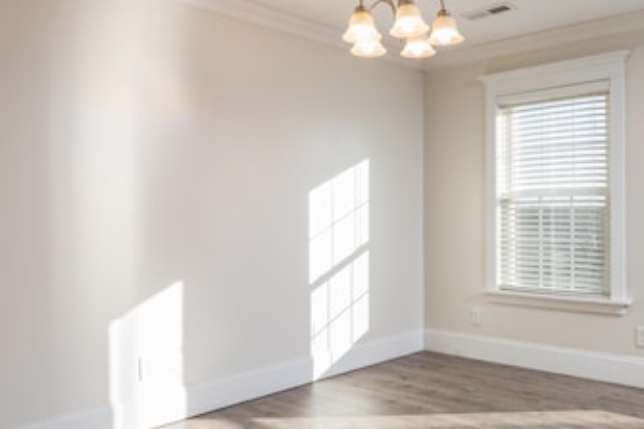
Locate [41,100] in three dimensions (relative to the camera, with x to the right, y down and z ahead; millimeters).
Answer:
(-1344, -545, 3144)

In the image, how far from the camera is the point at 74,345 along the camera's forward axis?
322cm

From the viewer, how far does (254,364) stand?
4.01 meters

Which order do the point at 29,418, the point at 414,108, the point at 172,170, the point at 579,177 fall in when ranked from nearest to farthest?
the point at 29,418
the point at 172,170
the point at 579,177
the point at 414,108

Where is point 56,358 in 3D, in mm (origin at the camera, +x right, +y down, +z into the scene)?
(-1304, 721, 3164)

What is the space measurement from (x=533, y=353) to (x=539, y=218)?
103 cm

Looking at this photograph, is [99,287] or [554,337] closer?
[99,287]

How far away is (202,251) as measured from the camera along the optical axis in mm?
3758

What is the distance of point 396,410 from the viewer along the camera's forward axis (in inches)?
144

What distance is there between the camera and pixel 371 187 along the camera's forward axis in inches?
191

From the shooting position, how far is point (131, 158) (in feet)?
11.3

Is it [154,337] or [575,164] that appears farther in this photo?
[575,164]

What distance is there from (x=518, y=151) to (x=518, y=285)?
1.06 m

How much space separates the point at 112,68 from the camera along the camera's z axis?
3.40m

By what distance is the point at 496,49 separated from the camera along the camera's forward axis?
15.4 feet

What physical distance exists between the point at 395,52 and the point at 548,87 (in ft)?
4.15

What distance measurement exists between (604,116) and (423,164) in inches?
63.1

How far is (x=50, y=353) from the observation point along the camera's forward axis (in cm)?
315

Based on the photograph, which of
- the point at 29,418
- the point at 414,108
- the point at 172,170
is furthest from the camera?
the point at 414,108

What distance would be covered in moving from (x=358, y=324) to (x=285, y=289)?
2.68ft

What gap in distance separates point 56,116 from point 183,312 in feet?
4.13

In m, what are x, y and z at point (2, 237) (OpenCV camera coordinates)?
(-1.47, 0.11, 3.01)
